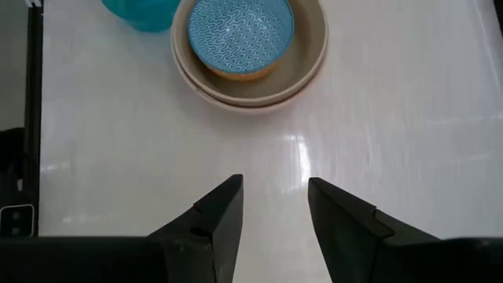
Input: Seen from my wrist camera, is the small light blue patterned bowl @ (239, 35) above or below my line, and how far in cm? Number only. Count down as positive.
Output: -6.9
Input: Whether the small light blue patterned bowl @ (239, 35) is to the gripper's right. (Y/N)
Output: N
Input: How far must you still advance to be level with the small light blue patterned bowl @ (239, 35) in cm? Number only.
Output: 23.0
